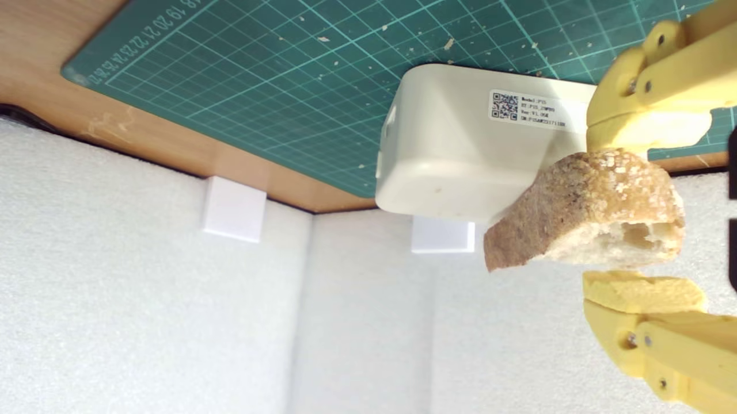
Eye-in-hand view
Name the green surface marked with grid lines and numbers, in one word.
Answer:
Mat
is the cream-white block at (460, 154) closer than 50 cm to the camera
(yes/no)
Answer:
yes
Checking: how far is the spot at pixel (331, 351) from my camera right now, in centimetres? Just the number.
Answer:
55.6
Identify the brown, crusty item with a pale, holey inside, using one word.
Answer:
Bread
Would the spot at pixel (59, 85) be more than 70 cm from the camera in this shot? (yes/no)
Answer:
no
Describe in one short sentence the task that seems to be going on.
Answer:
A yellow gripper is picking up or moving a piece of bread.
